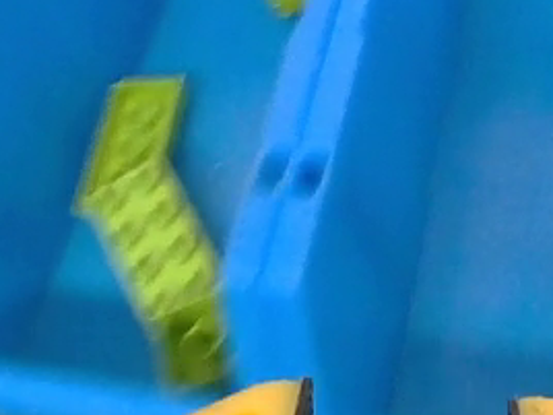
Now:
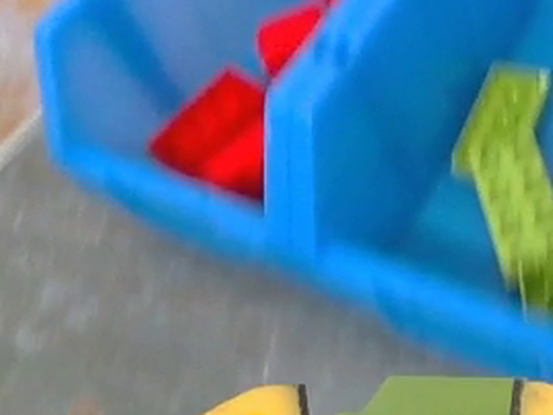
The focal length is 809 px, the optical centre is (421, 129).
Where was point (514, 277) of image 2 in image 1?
[153, 328]
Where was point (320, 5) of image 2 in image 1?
out of view
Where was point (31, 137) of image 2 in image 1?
out of view
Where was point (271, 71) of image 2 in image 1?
out of view
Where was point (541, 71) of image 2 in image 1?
[175, 76]
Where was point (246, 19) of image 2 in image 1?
out of view
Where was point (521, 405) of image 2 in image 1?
on the gripper
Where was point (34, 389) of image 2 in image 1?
out of view
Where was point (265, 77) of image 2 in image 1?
out of view
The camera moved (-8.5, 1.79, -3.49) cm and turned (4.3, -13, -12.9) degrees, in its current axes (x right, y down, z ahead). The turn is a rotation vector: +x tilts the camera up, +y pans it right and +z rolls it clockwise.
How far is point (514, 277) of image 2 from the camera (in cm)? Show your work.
Match in image 1: (153, 328)
Lens distortion: small
With the camera's turn undone = (153, 328) rotated by (-4.3, 13, 12.9) degrees = (299, 338)
Disparity in x = 299 − 514 = -215 px
Pixels from centre = 299 − 421 = -122 px
Depth = (focal length × move right − pixels from centre × move ahead) ÷ disparity = (809 × (-8.5) − (-122) × (-3.49)) ÷ (-215) = (-6876.5 − 425.78) ÷ (-215) = -7302.28 ÷ (-215) = 34.0 cm
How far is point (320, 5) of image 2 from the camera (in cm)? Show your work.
Match in image 1: out of view, so can't triangulate
Depth by eye ≈ 46.7 cm
